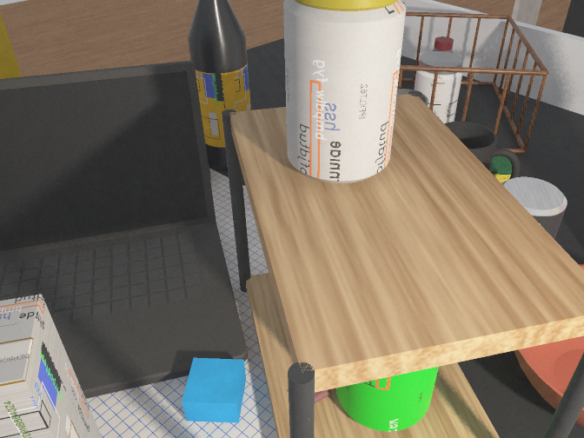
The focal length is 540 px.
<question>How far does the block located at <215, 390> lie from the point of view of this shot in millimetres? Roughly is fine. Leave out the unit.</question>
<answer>462</answer>
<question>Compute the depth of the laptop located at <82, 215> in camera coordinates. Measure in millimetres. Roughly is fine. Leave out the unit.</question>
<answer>631</answer>
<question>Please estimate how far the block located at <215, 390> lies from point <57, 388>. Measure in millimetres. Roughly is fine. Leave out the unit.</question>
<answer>181</answer>
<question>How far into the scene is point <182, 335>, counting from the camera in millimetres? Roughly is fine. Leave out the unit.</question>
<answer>533</answer>
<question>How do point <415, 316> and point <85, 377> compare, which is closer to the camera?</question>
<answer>point <415, 316></answer>
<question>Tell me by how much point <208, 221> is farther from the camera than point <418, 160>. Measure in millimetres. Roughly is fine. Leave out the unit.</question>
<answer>272</answer>
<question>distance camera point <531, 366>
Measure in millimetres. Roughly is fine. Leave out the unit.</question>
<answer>428</answer>
